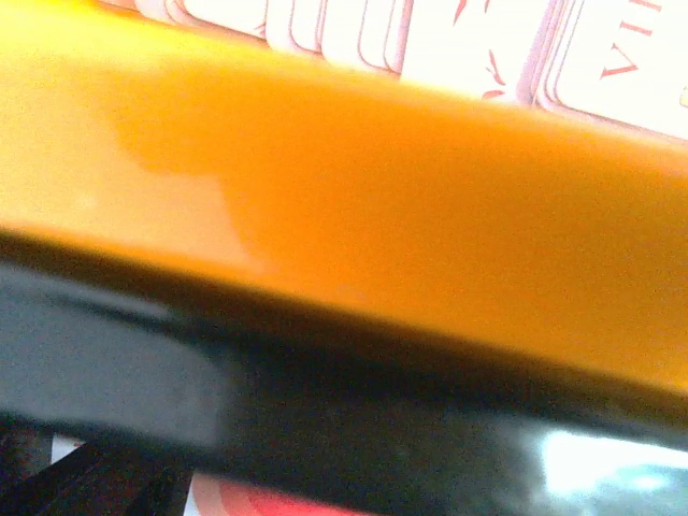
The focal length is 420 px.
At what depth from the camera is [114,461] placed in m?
0.07

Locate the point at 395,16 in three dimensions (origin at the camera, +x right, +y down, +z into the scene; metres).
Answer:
(0.009, -0.043, 0.073)

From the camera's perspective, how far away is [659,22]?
0.07 m

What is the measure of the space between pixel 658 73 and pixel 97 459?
0.371 feet

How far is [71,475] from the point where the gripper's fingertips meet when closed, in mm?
53

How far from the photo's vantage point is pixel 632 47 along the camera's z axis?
72 millimetres

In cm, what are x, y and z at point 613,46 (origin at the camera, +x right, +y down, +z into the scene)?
(4.7, -3.7, 7.2)

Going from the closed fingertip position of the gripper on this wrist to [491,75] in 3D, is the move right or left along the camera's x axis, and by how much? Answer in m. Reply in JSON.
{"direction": "right", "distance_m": 0.026}

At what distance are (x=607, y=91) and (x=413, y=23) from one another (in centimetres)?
3.7

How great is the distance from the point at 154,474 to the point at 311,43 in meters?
0.09

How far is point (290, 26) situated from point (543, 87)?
0.151 ft

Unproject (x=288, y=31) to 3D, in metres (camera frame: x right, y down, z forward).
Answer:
(-0.010, -0.041, 0.075)

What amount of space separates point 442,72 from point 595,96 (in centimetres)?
2.7

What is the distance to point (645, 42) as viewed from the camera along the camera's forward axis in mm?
72

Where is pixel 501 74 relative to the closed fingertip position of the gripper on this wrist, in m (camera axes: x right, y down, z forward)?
(0.027, -0.067, -0.021)

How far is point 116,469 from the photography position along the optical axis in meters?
0.07

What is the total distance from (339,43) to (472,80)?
0.03 meters

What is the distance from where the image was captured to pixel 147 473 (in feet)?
0.25

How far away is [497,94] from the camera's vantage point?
0.07m

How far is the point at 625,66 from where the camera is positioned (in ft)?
0.24

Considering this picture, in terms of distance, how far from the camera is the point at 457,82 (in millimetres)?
75
